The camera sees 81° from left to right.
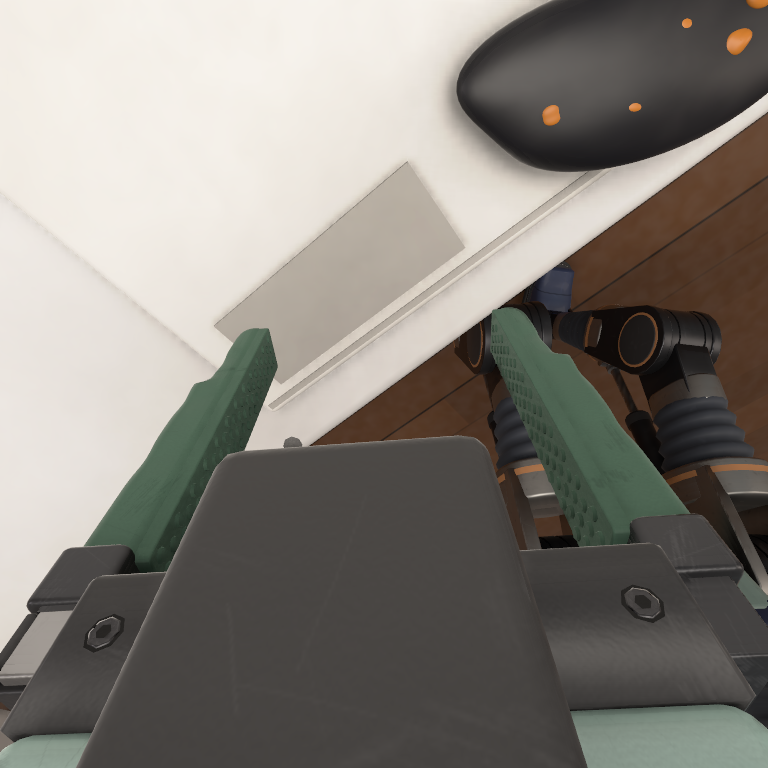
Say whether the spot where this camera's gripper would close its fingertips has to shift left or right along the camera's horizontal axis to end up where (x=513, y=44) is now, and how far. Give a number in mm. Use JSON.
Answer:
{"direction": "right", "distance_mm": 64}

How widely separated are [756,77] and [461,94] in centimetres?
14.8

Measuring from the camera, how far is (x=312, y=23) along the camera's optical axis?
0.750ft

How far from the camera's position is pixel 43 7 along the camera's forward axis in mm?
217

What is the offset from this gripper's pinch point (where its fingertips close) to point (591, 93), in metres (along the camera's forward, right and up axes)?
(0.058, 0.105, 0.129)

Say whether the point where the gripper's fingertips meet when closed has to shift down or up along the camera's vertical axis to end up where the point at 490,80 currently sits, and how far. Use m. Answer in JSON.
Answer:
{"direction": "up", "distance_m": 0.136}

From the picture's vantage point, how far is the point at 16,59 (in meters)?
0.228

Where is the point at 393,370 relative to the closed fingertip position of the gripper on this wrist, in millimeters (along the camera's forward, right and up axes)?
(200, 9, -6)

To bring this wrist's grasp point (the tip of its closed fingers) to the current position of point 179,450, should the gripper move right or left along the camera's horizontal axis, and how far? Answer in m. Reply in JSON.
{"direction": "left", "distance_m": 0.047}

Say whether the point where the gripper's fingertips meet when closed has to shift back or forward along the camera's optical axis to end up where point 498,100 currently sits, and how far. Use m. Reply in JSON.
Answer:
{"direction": "forward", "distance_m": 0.062}

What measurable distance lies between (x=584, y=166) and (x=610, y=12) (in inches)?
2.63

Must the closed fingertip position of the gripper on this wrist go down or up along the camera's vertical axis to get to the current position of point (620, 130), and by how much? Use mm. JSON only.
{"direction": "up", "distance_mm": 116}

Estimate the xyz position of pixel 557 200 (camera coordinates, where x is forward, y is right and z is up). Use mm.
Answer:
(287, 111, 117)

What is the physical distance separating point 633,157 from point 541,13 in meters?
0.088

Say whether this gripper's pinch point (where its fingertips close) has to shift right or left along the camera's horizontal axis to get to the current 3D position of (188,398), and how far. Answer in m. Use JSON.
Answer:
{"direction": "left", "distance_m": 0.054}

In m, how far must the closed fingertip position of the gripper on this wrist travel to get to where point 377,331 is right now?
0.165

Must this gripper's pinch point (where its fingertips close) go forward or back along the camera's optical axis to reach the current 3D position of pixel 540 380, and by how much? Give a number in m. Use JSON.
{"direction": "back", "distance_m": 0.049}

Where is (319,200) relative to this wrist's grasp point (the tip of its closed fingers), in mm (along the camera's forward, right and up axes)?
(109, -39, 96)

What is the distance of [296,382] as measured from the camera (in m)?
0.353

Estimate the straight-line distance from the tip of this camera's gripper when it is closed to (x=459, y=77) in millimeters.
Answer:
159
